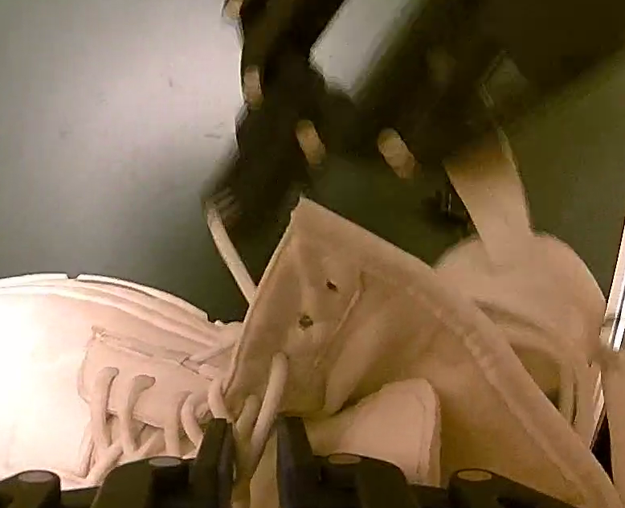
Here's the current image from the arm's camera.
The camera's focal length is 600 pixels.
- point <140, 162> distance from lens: 31.6 centimeters
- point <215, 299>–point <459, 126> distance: 19.6 centimeters
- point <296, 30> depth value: 18.3 centimeters
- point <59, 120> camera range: 31.0 centimeters
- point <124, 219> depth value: 31.1 centimeters
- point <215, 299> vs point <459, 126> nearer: point <459, 126>
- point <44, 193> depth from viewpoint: 30.3 centimeters
